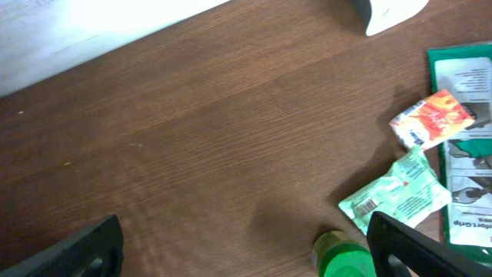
(1) Give the straight-line distance between the green package near (460, 62) and the tool tip. No need to be exact.
Solution: The separation between the fingertips and the green package near (460, 62) measures 16 inches.
(2) By how much, and which way, is the packet near (407, 195) off to the side of the gripper? No need to be exact.
Solution: The lateral offset of the packet near (407, 195) from the gripper fingertips is 8 inches right.
